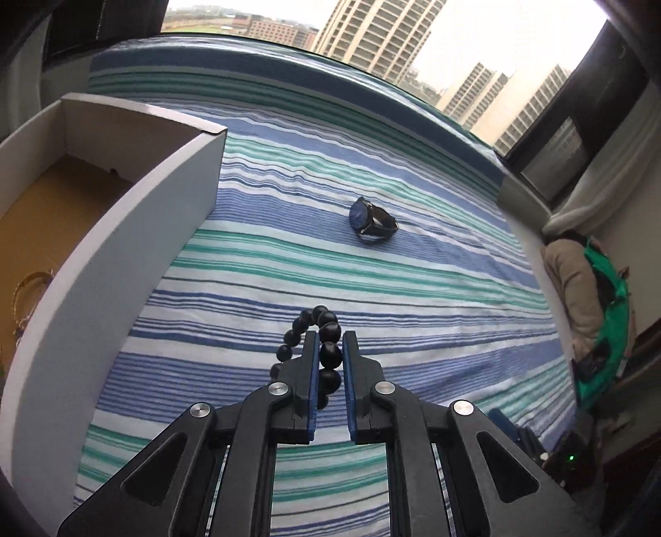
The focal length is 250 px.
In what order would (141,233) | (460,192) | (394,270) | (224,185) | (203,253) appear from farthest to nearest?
(460,192)
(394,270)
(224,185)
(203,253)
(141,233)

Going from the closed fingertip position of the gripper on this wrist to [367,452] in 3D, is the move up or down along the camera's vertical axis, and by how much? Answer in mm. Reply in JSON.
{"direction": "down", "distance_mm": 127}

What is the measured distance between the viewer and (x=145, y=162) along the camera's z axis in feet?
0.687

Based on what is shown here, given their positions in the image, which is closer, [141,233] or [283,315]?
[141,233]

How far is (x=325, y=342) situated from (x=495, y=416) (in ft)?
0.973

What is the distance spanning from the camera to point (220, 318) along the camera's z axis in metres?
0.205

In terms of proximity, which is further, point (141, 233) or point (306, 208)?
point (306, 208)

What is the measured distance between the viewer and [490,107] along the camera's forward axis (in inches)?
24.78

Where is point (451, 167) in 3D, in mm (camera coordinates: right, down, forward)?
(362, -311, 636)

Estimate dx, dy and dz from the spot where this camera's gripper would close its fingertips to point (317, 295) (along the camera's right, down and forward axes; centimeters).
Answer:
(-1.0, -1.3, 12.8)

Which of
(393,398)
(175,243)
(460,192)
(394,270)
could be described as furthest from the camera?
(460,192)

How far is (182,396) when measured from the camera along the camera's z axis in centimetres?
15.8

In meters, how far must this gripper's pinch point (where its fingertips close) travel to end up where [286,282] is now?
0.131

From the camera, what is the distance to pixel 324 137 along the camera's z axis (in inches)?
17.97

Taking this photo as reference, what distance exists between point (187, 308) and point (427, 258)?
1.093 feet

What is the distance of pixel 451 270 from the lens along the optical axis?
380mm

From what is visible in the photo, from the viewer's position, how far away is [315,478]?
16.0 cm

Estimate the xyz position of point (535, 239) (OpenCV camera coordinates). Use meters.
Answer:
(0.880, -0.147, 0.809)

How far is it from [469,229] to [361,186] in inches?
11.25

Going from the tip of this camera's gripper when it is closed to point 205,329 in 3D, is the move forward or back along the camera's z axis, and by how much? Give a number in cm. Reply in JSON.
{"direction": "forward", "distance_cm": 6.4}

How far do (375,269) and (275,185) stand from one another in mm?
171

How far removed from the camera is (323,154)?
0.417m

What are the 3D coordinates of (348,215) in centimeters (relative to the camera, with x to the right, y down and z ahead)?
(2.8, -8.1, 34.7)

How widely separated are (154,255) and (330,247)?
194 millimetres

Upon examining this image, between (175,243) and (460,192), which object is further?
(460,192)

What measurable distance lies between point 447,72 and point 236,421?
0.919 m

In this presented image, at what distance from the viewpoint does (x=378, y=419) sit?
0.217ft
